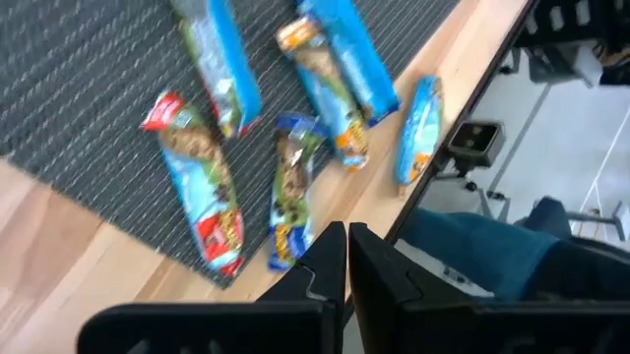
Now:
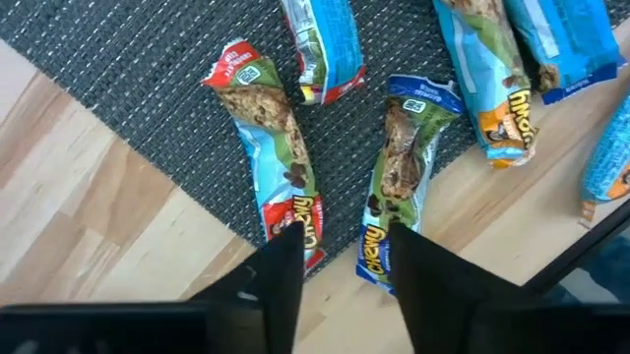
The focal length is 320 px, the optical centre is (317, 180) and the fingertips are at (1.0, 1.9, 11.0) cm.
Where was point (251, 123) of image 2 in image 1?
[185, 156]
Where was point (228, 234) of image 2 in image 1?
[158, 258]
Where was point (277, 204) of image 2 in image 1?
[207, 219]
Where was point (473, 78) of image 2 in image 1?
[329, 114]
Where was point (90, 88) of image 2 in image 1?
[5, 137]
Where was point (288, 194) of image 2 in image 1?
[215, 210]
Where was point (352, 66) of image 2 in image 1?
[256, 109]
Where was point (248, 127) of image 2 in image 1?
[179, 160]
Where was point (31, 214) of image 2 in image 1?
out of view
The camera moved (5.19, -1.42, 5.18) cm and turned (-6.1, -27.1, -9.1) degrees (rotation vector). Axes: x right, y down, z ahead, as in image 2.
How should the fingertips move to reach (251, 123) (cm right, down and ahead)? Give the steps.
Match in image 1: (185, 156)
Lens distortion: small
With the camera's turn undone = (185, 156) rotated by (6.1, 27.1, 9.1) degrees = (350, 116)
Parallax in x = 350 - 251 = 99 px
Pixels from centre = 350 - 317 = 33 px
Depth = (focal length · move right - pixels from centre · move ahead) / parallax = (320 · 5.19 - 33 · 5.18) / 99 = (1660.8 - 170.94) / 99 = 1489.86 / 99 = 15.0 cm
Right of the camera = (x - centre x) · depth / focal length = (251 - 317) · 15.0 / 320 = -3.1 cm
Down from the camera = (y - centre y) · depth / focal length = (123 - 180) · 15.0 / 320 = -2.7 cm
Offset = (right, down, depth) - fingertips = (-3.1, -2.7, 15.0) - (1.0, 1.9, 11.0) = (-4.1, -4.6, 4.0) cm
Between the fingers? no
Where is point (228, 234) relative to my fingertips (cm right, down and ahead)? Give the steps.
Match in image 1: (158, 258)
Lens distortion: small
With the camera's turn undone = (158, 258) rotated by (6.1, 27.1, 9.1) degrees = (315, 204)
Parallax in x = 315 - 228 = 87 px
Pixels from centre = 315 - 317 = -2 px
Depth = (focal length · move right - pixels from centre · move ahead) / parallax = (320 · 5.19 - (-2) · 5.18) / 87 = (1660.8 - (-10.36)) / 87 = 1671.16 / 87 = 19.2 cm
Right of the camera = (x - centre x) · depth / focal length = (228 - 317) · 19.2 / 320 = -5.3 cm
Down from the camera = (y - centre y) · depth / focal length = (234 - 180) · 19.2 / 320 = 3.2 cm
Offset = (right, down, depth) - fingertips = (-5.3, 3.2, 19.2) - (1.0, 1.9, 11.0) = (-6.3, 1.3, 8.2) cm
Between the fingers? no
